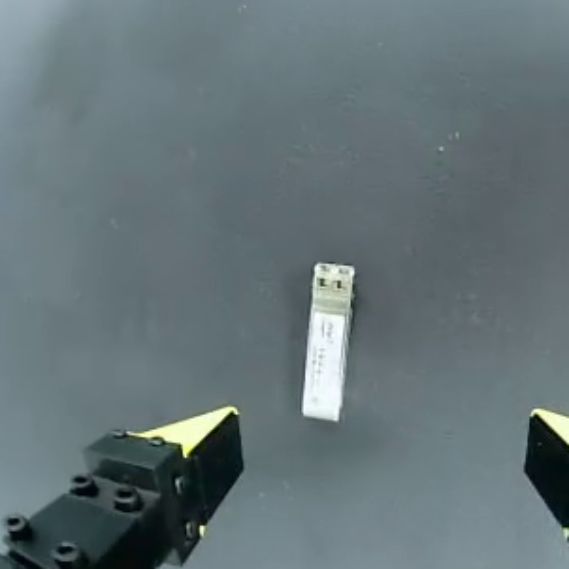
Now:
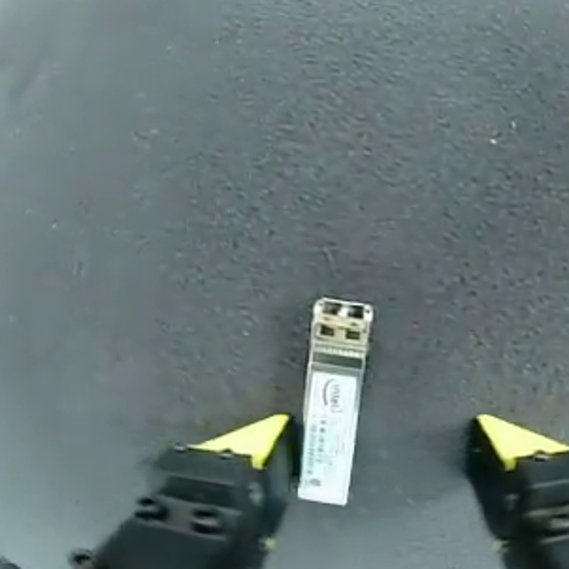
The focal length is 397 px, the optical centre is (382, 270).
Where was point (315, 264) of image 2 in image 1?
[316, 244]
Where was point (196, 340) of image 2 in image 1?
[222, 306]
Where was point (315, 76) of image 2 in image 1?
[314, 98]
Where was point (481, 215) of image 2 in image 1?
[446, 203]
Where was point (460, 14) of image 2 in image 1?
[430, 41]
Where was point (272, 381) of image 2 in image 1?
[284, 334]
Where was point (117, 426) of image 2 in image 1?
[151, 384]
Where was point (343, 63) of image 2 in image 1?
[336, 87]
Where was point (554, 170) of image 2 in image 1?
[508, 165]
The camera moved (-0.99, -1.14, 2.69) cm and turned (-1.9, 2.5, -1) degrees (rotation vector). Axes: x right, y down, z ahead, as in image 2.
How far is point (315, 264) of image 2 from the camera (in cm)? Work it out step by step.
Same point in image 1: (316, 244)
Lens distortion: small
Without the rotation = (316, 244) rotated by (1.9, -2.5, 1) degrees = (298, 229)
Parallax in y = 229 − 264 = -35 px
Pixels from centre = 229 − 270 = -41 px
Depth = (focal length × move down − pixels from centre × move ahead) / parallax = (397 × (-1.14) − (-41) × 2.69) / (-35) = (-452.58 − (-110.29)) / (-35) = -342.29 / (-35) = 9.8 cm
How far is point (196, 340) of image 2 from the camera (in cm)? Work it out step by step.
Same point in image 1: (222, 306)
Lens distortion: too large to triangulate
Depth by eye ≈ 9.7 cm
